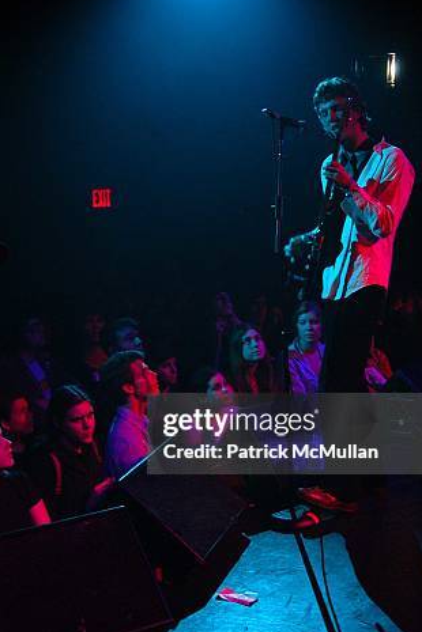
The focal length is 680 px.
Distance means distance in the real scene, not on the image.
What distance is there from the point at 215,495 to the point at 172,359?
2.37m

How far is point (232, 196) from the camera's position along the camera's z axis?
7.77 m

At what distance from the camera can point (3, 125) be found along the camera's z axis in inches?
309

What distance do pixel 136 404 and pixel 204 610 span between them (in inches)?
70.5

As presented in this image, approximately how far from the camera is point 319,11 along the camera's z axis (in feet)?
23.4

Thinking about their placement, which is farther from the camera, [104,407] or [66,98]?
[66,98]

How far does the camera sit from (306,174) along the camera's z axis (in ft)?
22.3

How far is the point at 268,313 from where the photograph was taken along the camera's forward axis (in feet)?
23.1

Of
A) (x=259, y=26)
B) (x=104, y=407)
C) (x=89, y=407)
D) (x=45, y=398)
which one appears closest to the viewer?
(x=89, y=407)

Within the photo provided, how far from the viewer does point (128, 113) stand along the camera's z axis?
8.10 m

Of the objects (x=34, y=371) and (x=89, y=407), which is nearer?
(x=89, y=407)

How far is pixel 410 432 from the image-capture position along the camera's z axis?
550cm

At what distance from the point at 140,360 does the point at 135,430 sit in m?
0.51

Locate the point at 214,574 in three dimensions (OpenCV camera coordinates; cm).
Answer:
(2, 131, 351)

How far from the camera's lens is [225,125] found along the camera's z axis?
7.78 meters

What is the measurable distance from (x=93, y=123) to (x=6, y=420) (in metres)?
4.64

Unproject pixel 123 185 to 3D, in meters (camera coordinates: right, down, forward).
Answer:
(-1.07, -1.59, 8.27)

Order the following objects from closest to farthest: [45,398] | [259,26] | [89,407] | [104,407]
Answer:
[89,407]
[104,407]
[45,398]
[259,26]

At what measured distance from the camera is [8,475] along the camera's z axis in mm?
3377

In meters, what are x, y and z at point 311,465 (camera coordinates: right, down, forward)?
(0.70, 1.05, 4.86)

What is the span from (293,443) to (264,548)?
4.47 feet

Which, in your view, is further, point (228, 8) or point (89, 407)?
point (228, 8)

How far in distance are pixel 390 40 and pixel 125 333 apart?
3.95 metres
